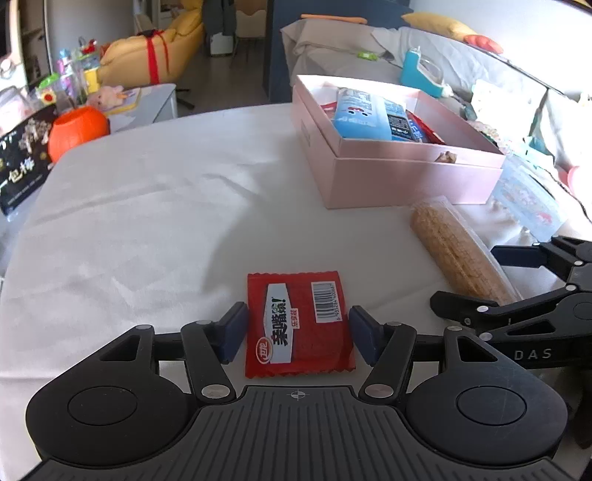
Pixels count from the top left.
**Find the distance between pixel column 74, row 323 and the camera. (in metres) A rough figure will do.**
0.14 m.

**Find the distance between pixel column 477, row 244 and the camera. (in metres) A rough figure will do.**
0.18 m.

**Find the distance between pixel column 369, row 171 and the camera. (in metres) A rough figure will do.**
0.21 m.

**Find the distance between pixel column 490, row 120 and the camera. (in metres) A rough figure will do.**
0.74 m.

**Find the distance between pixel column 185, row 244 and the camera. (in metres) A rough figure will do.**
0.20 m.

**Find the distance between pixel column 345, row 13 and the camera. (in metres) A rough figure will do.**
1.31 m.

